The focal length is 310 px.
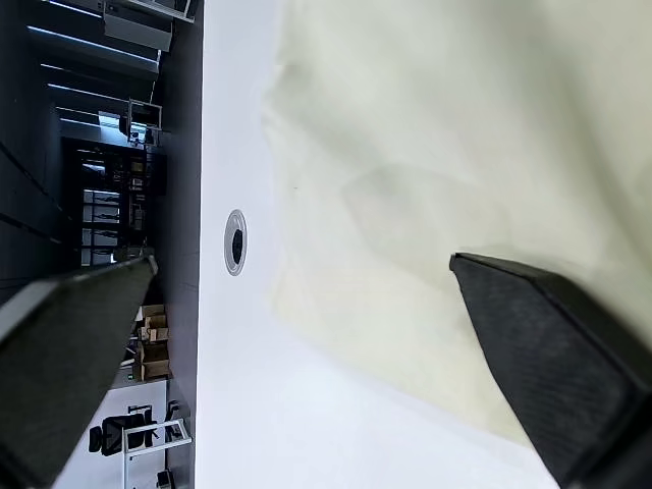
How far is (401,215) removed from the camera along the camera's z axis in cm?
12.0

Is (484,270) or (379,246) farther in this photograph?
(379,246)

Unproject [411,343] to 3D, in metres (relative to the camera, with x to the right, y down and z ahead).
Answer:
(0.033, 0.033, 0.117)

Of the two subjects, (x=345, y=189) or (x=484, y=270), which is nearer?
(x=484, y=270)

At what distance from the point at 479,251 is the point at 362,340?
7.1 cm

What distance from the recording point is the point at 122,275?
7.9 centimetres

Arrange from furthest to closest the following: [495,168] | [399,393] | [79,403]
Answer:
[399,393], [495,168], [79,403]

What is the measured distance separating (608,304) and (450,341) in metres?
0.04

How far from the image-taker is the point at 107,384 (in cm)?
7.0

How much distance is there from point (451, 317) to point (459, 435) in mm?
38

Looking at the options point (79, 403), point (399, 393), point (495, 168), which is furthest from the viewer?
point (399, 393)

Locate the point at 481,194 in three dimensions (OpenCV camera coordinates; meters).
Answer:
(0.048, -0.019, 0.093)

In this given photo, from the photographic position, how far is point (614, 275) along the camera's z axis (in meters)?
0.07

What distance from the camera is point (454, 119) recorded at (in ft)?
0.33

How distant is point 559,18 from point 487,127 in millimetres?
28

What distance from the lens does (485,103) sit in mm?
93

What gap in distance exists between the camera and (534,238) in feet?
0.26

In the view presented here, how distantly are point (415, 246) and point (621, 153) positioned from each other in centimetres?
6.1

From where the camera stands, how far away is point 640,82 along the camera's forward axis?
6.2 centimetres

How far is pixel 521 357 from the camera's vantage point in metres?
0.06

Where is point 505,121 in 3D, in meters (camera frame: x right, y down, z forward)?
(0.051, -0.038, 0.087)

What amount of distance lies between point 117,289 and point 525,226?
0.10 metres

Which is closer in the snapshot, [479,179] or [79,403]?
[79,403]
